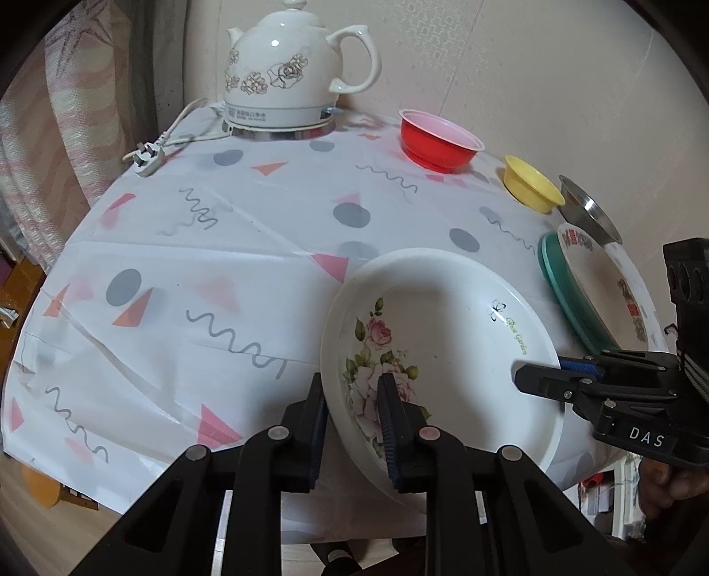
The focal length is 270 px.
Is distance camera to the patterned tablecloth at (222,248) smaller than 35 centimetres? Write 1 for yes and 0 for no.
1
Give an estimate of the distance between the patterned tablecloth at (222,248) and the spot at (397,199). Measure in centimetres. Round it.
16 centimetres
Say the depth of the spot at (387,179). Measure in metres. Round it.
0.25 metres
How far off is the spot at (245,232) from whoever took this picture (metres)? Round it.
0.18 metres
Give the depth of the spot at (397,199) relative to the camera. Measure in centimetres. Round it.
24 centimetres
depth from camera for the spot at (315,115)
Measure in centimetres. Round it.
26 centimetres
